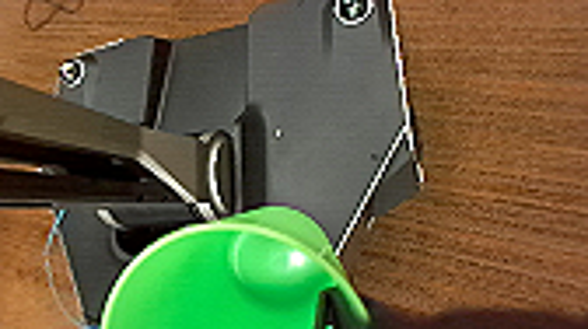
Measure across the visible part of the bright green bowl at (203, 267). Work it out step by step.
Real span ≈ 8.9 cm
Edge pixels: (127, 267), (341, 267)
Span in the image = 341 − 127 = 214 px
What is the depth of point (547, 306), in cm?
58.9
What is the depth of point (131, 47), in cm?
59.4
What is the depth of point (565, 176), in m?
0.61
